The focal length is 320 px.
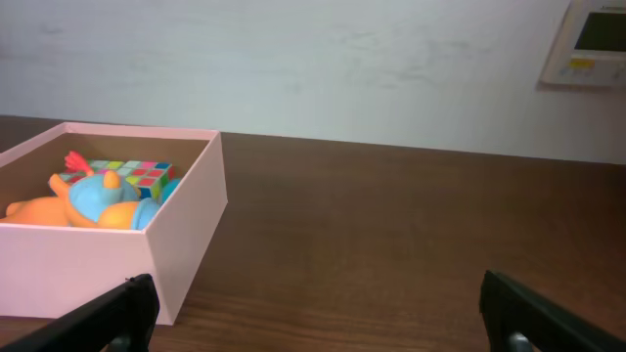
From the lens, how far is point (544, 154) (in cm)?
59.5

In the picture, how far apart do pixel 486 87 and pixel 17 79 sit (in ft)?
2.941

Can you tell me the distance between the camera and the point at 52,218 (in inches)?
11.19

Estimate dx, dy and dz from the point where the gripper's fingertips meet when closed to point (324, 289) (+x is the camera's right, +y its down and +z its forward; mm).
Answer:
(14, 75, 207)

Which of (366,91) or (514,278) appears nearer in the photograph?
(514,278)

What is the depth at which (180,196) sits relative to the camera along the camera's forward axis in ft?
0.878

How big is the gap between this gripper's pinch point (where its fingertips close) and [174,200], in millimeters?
197

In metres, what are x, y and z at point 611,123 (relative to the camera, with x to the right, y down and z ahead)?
(0.531, -0.090, 0.554)

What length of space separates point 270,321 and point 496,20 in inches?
21.51

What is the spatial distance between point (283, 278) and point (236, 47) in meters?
0.433

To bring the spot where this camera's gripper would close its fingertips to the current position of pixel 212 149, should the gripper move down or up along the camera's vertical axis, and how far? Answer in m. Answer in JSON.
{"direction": "up", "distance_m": 0.063}

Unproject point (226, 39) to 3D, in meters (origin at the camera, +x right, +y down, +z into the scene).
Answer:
(-0.149, -0.241, 0.564)

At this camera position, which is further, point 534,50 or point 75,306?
point 534,50

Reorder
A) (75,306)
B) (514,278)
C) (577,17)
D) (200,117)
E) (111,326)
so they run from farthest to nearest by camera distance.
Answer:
(200,117) > (577,17) > (514,278) > (75,306) > (111,326)

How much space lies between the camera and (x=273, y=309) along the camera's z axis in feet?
0.916

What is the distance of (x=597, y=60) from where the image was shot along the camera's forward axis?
0.498m

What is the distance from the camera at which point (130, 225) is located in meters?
0.252

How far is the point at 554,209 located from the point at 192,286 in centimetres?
48.0

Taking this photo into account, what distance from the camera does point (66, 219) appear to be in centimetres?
28.5

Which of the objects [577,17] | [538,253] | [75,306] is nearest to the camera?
[75,306]

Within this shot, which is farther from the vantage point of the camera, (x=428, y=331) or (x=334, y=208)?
(x=334, y=208)

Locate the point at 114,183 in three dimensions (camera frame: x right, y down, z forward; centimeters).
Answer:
(-17.5, 0.8, 28.3)

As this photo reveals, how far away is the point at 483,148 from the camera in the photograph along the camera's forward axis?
1.979 feet

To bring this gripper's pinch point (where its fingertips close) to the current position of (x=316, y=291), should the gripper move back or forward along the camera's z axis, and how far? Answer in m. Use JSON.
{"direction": "forward", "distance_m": 0.204}

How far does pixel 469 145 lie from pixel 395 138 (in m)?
0.138

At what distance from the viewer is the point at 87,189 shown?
0.903ft

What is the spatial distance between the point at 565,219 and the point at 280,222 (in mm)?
384
